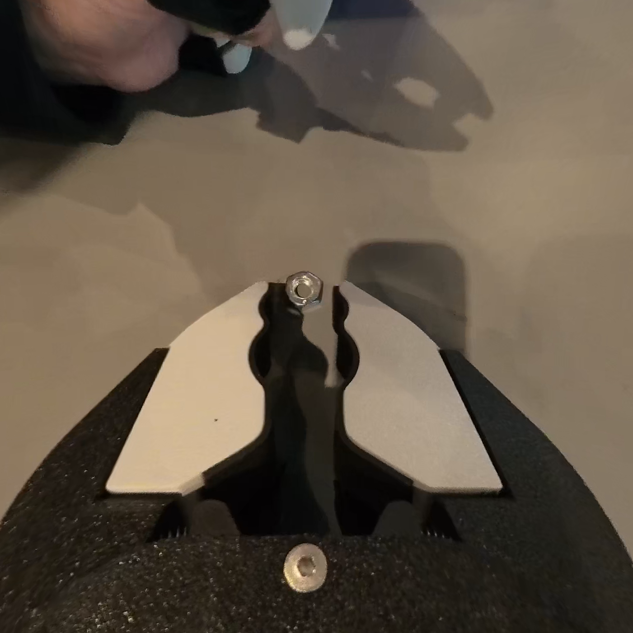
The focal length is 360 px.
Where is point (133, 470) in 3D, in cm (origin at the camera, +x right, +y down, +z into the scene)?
(-3.3, 2.7, 6.3)

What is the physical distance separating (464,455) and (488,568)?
21mm

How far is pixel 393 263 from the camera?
0.494ft

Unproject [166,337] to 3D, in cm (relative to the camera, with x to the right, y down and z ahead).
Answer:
(-5.9, 0.8, 14.0)

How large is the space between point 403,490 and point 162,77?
0.566 feet

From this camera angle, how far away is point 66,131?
0.552ft

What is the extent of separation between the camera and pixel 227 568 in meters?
0.048

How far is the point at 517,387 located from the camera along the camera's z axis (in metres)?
0.138

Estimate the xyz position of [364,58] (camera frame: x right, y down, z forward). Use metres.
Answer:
(0.023, -0.127, 0.179)

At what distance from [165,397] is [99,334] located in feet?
0.267

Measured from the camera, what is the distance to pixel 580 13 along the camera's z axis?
18.9cm

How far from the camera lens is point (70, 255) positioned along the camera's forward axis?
0.486 feet

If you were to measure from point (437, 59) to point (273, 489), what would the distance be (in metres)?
0.207

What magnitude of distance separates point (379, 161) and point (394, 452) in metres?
0.135

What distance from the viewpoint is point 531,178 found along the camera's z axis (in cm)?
16.3

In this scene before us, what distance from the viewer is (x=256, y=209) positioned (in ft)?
0.512

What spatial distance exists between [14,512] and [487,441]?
0.082 metres

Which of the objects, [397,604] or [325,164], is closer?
[397,604]

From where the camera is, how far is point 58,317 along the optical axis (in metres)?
0.141
